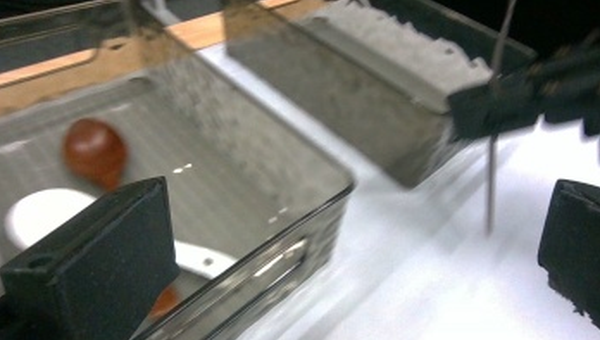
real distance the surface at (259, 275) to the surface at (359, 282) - 8.3 centimeters.
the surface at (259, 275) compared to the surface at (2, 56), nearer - The surface at (259, 275).
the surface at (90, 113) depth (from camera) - 32.6 centimeters.
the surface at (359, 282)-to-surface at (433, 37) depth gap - 14.0 centimeters.
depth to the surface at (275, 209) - 27.3 centimeters.
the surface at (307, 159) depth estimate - 22.5 centimeters.
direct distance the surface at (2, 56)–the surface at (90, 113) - 6.7 centimeters.
